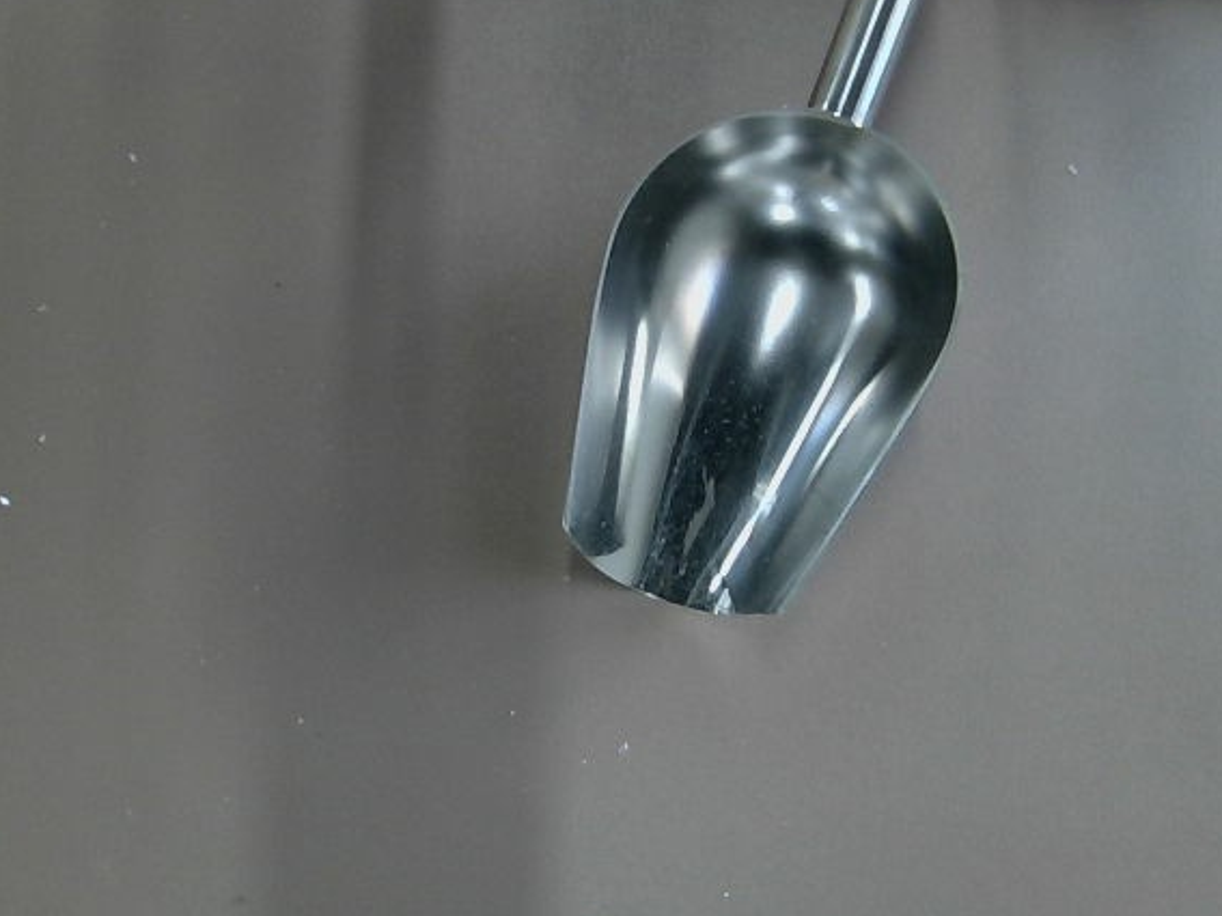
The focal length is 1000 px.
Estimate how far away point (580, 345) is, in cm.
31.5
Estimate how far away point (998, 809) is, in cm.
30.0
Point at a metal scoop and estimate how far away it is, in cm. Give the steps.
Position in the image: (779, 287)
Edge pixels: (704, 608), (844, 10)
Apparent span = sqrt((844 - 704)^2 + (608 - 10)^2) = 614 px
Physical span: about 18.6 cm
Distance from the camera = focal length * physical span / apparent span = 1000 * 18.6 / 614 = 30.3 cm
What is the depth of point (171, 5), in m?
0.328
